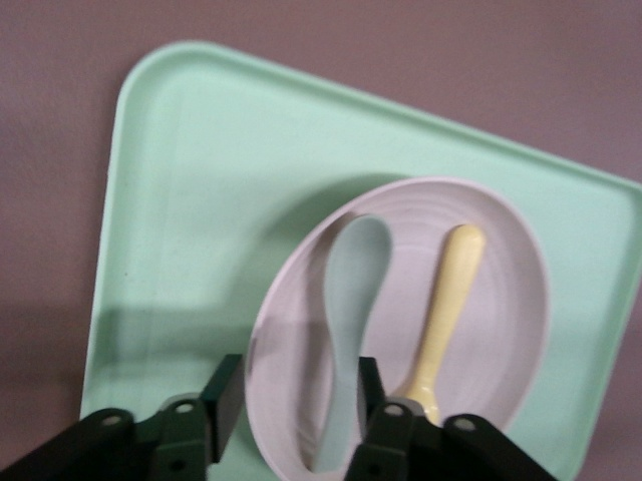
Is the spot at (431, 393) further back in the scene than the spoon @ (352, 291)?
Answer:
yes
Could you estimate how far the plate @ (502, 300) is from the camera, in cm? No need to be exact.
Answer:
Close to 24 cm.
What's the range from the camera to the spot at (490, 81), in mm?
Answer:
Roughly 225 mm.
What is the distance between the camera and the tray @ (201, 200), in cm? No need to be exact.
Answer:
It's about 18 cm away.
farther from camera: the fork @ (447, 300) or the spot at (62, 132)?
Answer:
The fork @ (447, 300), it's more distant.
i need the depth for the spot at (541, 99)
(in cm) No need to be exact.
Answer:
I'd estimate 24 cm.
